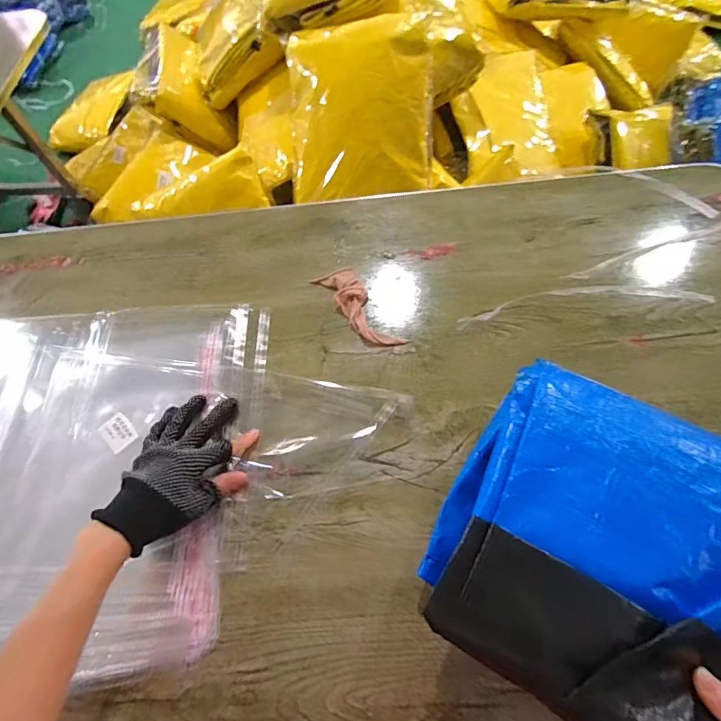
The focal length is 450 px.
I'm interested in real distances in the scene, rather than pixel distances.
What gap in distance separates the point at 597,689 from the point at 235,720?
0.285 meters

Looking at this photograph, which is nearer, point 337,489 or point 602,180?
point 337,489

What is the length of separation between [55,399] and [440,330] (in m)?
0.459

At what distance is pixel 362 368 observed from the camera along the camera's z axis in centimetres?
52.3

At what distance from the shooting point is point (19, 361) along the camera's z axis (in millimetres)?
555

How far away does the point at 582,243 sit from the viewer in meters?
0.573

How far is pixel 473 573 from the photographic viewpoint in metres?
0.333

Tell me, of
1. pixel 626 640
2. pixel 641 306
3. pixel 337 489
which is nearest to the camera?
pixel 626 640

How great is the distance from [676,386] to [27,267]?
838 mm

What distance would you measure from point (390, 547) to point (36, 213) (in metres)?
1.504

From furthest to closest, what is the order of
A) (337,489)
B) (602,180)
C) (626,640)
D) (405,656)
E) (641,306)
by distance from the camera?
1. (602,180)
2. (641,306)
3. (337,489)
4. (405,656)
5. (626,640)

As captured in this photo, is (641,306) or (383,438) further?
(641,306)

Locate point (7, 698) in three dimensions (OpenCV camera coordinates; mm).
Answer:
(-240, 229, 305)

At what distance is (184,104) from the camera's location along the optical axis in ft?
2.980

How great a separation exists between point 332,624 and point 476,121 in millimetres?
838

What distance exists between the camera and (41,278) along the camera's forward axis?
0.624m

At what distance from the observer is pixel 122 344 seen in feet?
1.824

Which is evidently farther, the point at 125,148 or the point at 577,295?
the point at 125,148

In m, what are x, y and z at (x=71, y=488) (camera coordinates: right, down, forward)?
(-0.311, 0.137, 0.481)

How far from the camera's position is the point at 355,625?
1.331ft

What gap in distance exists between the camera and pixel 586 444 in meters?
0.370

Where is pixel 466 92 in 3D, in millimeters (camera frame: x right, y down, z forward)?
(199, -505, 854)

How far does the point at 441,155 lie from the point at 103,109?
1226mm
